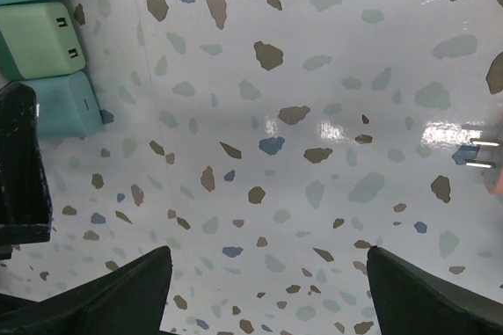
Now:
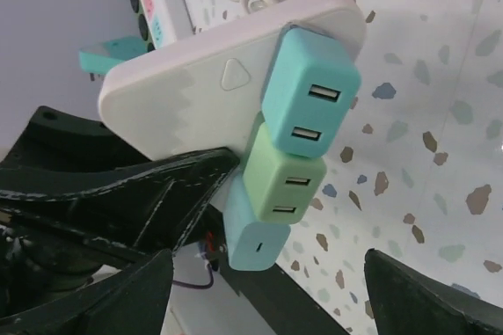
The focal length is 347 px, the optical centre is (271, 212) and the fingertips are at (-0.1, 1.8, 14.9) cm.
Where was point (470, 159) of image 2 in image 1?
[189, 152]
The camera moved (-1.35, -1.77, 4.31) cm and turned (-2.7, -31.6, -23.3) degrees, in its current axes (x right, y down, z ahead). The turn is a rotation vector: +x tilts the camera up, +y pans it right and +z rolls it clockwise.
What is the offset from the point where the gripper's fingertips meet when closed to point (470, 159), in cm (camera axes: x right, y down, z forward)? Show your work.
Match in image 1: (189, 152)
Lens distortion: small
Without the rotation = (189, 152) rotated by (2.7, 31.6, 23.3) degrees = (417, 144)
Parallax in x = 417 − 470 = -53 px
Pixels from centre = 417 − 271 = 146 px
Depth = (focal length × move right − pixels from centre × move ahead) ÷ parallax = (347 × (-1.35) − 146 × 4.31) ÷ (-53) = (-468.45 − 629.26) ÷ (-53) = -1097.71 ÷ (-53) = 20.7 cm
Right of the camera ≈ 12.0 cm
Down from the camera ≈ -3.2 cm
Offset = (right, down, depth) − fingertips = (12.0, -3.2, 20.7) − (-0.1, 1.8, 14.9) = (12.1, -5.0, 5.8) cm
Would the fingertips close on that exact spot? no
